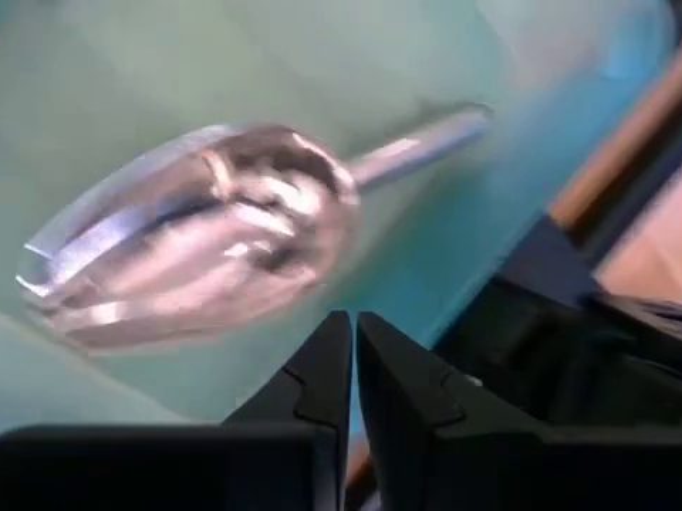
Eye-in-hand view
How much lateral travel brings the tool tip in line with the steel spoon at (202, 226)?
47 mm left
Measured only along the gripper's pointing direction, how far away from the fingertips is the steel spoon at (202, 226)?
48 mm
